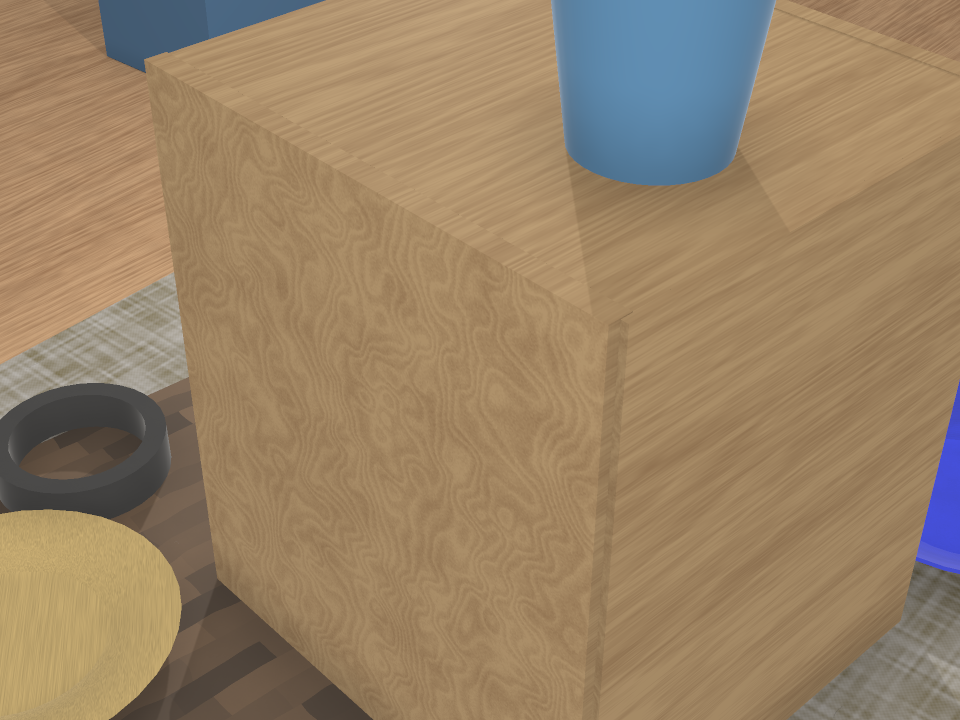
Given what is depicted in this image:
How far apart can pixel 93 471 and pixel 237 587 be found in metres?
0.140

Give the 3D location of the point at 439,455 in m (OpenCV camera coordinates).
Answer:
(-0.015, 0.036, 0.554)

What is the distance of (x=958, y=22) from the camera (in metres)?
2.953

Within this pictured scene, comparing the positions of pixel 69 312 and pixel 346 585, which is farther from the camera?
pixel 69 312

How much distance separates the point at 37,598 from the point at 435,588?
10.39 inches

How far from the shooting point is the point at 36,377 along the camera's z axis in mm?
917

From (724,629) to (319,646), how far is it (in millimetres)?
211

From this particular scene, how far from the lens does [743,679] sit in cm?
63.9

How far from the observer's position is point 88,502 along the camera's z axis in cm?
79.9

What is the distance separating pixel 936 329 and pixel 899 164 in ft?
0.362

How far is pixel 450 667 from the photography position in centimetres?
61.7

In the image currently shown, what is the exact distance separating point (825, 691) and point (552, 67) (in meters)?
0.334

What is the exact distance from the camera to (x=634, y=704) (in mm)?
573

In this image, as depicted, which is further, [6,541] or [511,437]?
[6,541]

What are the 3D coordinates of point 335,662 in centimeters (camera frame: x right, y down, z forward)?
(-6.9, 14.5, 70.4)

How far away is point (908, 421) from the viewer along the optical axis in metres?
0.640

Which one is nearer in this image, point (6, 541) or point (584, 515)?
point (584, 515)

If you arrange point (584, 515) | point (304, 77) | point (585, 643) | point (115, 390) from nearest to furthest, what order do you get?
1. point (584, 515)
2. point (585, 643)
3. point (304, 77)
4. point (115, 390)

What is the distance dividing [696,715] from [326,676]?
194mm

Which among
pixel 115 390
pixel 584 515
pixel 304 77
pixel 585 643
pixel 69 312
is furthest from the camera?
pixel 69 312

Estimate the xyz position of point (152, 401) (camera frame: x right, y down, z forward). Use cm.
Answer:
(-19.1, 2.4, 85.8)

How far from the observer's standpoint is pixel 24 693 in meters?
0.705

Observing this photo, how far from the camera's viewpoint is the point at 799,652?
672mm
